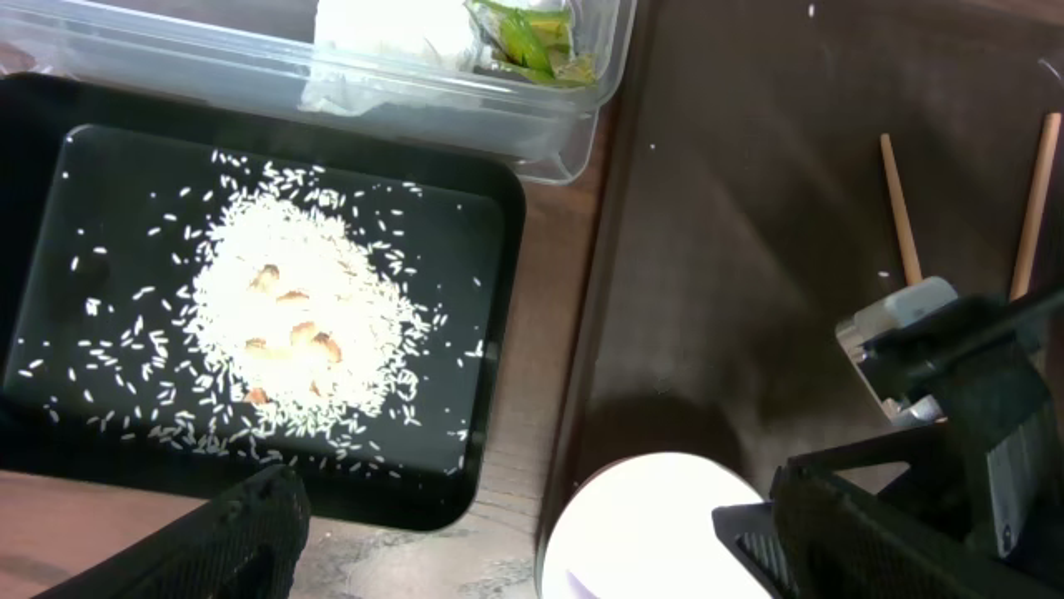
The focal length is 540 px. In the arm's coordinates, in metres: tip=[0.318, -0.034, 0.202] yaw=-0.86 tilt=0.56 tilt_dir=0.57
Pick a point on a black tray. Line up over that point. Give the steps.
Black tray: pixel (105, 148)
Spot straight below the gripper: (499, 396)
Error right in the picture ≈ -0.224 m
Error up in the picture ≈ 0.136 m
Picture right, in the arm's axes = (cos(yaw), sin(yaw)) = (cos(-0.86), sin(-0.86)) = (0.652, -0.758)
Picture up, in the arm's axes = (-sin(yaw), cos(yaw)) = (0.758, 0.652)
Move = error right × picture right + error up × picture up = -0.224 × (0.652, -0.758) + 0.136 × (0.758, 0.652) = (-0.043, 0.258) m
Goal = tip + move = (0.318, -0.034) + (-0.043, 0.258) = (0.275, 0.224) m
Length of the move = √((-0.043)² + 0.258²) = 0.262 m
Lined up before the move (within 0.02 m)? 0.262 ≥ 0.02, so no
